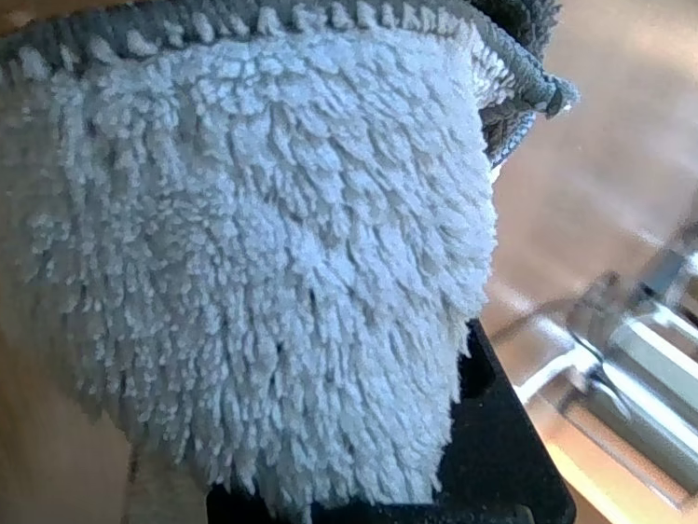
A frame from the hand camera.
what depth is pixel column 637, row 363 at
Answer in a sentence. The depth of pixel column 637, row 363 is 135 cm.
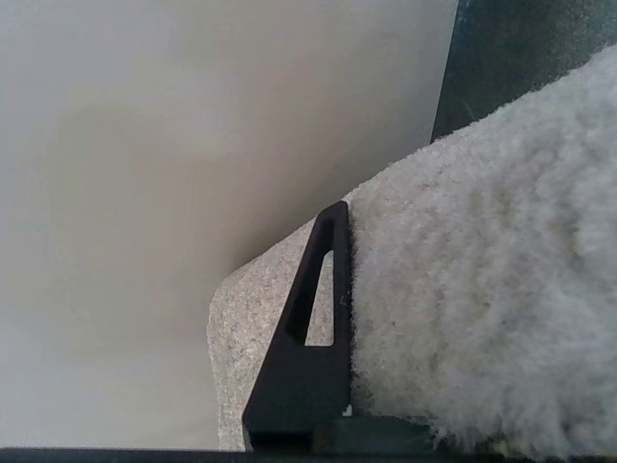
what depth is pixel column 139, row 386 at
Answer in a sentence. The depth of pixel column 139, row 386 is 25 cm.
